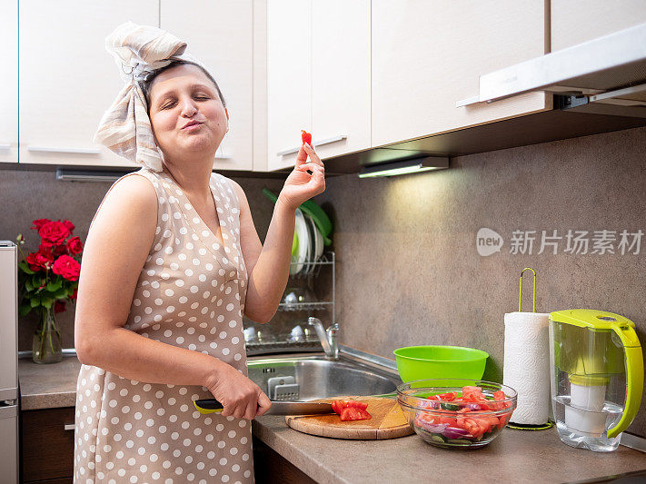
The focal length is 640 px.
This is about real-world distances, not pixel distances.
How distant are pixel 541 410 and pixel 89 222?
1.59 metres

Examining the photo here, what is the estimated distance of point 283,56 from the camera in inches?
77.8

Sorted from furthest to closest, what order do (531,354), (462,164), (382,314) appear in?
(382,314) → (462,164) → (531,354)

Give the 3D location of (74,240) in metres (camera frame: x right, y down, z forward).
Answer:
(-0.79, -0.01, 2.02)

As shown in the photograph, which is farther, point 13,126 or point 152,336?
point 13,126

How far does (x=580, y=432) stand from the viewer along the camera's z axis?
1215 millimetres

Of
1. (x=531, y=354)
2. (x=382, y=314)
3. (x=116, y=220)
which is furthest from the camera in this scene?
(x=382, y=314)

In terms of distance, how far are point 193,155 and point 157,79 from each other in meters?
0.17

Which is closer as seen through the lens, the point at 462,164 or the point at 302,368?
the point at 462,164

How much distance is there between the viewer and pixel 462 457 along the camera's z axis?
1169mm

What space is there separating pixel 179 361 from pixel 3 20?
4.04 feet

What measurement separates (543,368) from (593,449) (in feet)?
0.64

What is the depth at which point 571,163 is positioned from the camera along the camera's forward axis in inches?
54.5

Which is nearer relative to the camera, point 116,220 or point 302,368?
point 116,220

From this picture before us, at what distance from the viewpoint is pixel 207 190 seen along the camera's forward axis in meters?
1.36

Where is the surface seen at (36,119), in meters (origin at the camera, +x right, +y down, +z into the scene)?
(-0.82, -0.35, 1.82)

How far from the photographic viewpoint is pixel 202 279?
1.19 meters

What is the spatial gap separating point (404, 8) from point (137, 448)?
3.41 ft

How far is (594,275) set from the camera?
4.36 ft

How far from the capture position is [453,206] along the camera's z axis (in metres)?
1.74

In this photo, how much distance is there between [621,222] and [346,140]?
661 millimetres

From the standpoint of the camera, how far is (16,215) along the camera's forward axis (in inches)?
84.0

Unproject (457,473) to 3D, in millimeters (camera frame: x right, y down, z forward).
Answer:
(226, 390, 1081)
